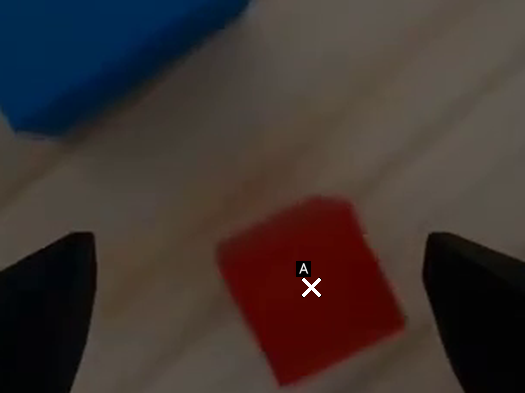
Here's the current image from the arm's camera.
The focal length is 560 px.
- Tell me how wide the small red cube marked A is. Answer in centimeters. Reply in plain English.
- About 2.9 centimetres, judging by the image.
